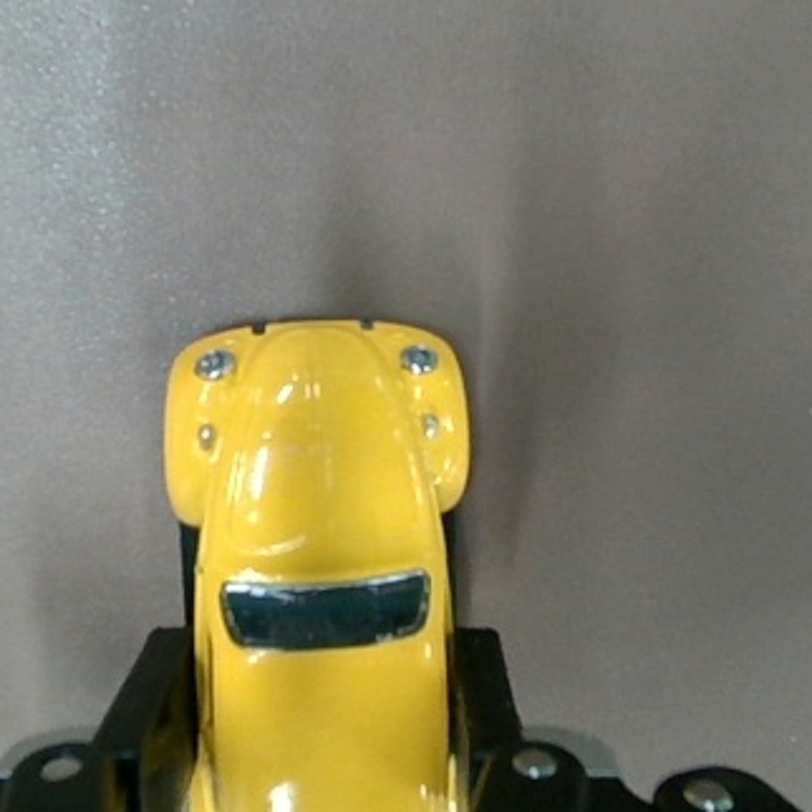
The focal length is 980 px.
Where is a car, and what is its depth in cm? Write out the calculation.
Position in the image: (316, 437)
Edge pixels: (190, 612), (450, 612)
Apparent size = 450 − 190 = 260 px
Physical size ≈ 3.6 cm
Depth = focal length × physical size / apparent size = 980 × 3.6 / 260 = 13.6 cm
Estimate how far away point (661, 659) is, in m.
0.173
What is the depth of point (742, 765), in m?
0.177
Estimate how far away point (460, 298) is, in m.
0.162
